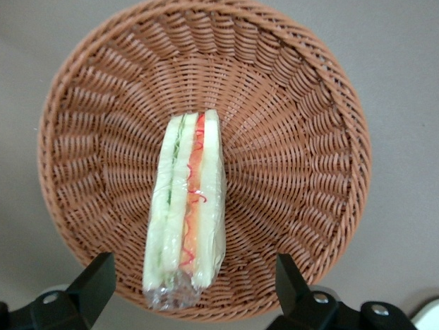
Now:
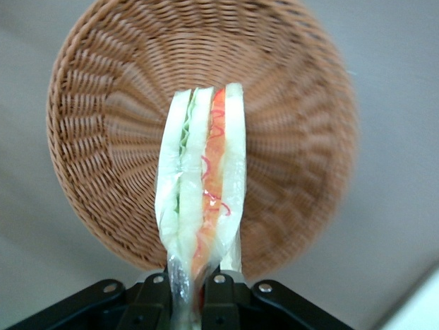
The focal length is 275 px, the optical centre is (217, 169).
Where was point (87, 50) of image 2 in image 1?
[93, 67]
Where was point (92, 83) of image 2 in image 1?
[93, 101]
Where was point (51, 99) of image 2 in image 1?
[46, 116]
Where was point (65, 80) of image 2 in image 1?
[65, 97]
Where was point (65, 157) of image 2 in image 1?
[56, 179]
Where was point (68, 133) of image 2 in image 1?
[61, 153]
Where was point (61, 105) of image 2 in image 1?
[57, 123]
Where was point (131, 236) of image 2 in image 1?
[124, 266]
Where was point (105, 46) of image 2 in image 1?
[113, 65]
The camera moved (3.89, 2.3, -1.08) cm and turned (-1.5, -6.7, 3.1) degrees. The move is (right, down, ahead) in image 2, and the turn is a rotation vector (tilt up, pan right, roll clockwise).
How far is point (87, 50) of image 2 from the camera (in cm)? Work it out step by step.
In image 1: (93, 67)
Lens distortion: small
Without the rotation = (93, 67) rotated by (1.5, 6.7, -3.1) degrees = (124, 69)
Parallax in x = 124 - 87 = 37 px
Pixels from centre = 124 - 217 = -93 px
Depth = (focal length * move right - pixels from centre * move ahead) / parallax = (275 * 3.89 - (-93) * (-1.08)) / 37 = (1069.75 - 100.44) / 37 = 969.31 / 37 = 26.2 cm
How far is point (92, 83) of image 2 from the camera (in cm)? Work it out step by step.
In image 1: (93, 101)
Lens distortion: small
Without the rotation = (93, 101) rotated by (1.5, 6.7, -3.1) degrees = (126, 102)
Parallax in x = 126 - 92 = 34 px
Pixels from centre = 126 - 217 = -91 px
Depth = (focal length * move right - pixels from centre * move ahead) / parallax = (275 * 3.89 - (-91) * (-1.08)) / 34 = (1069.75 - 98.28) / 34 = 971.47 / 34 = 28.6 cm
